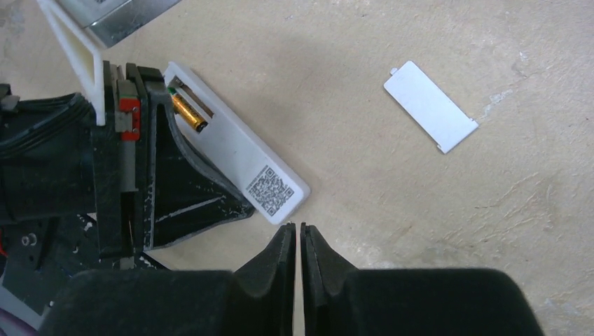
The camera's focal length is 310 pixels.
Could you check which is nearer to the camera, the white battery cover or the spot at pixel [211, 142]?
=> white battery cover
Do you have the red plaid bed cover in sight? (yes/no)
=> no
